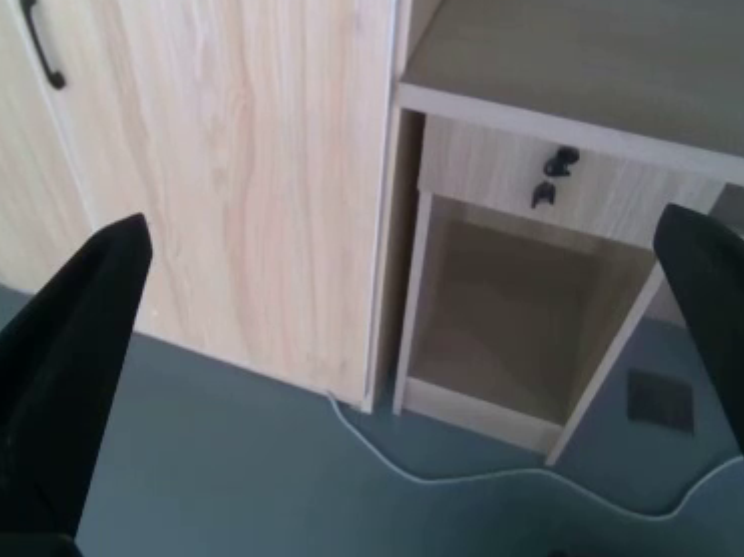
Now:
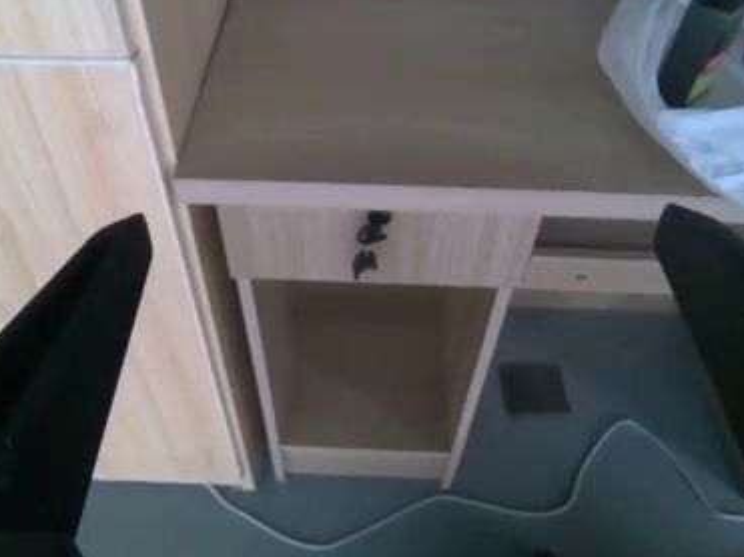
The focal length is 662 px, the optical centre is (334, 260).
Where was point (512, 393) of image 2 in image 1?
[636, 399]
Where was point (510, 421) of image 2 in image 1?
[628, 423]
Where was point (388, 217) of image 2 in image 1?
[575, 156]
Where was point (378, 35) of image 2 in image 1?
[599, 4]
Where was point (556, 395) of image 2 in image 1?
[682, 414]
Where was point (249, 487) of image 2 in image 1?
[367, 410]
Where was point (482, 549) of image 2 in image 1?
[572, 529]
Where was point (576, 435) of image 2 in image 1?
[694, 454]
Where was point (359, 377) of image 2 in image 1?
[491, 338]
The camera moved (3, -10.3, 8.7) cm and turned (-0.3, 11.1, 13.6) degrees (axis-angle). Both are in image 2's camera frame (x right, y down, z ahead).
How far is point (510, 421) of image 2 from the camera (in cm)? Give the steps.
Same point in image 1: (628, 423)
Lens distortion: small
Without the rotation = (628, 423) rotated by (0.3, -11.1, -13.6) degrees = (513, 354)
Disparity in y = 354 - 421 = -67 px
Pixels from centre = 354 - 260 = 94 px
Depth = (focal length · move down - pixels from centre · move ahead) / disparity = (662 · (-10.3) - 94 · 8.7) / (-67) = (-6818.6 - 817.8) / (-67) = -7636.4 / (-67) = 114.0 cm
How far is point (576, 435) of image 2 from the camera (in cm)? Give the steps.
Same point in image 1: (694, 454)
Lens distortion: small
Without the rotation = (694, 454) rotated by (0.3, -11.1, -13.6) degrees = (574, 366)
Disparity in y = 366 - 435 = -69 px
Pixels from centre = 366 - 260 = 106 px
Depth = (focal length · move down - pixels from centre · move ahead) / disparity = (662 · (-10.3) - 106 · 8.7) / (-69) = (-6818.6 - 922.2) / (-69) = -7740.8 / (-69) = 112.2 cm
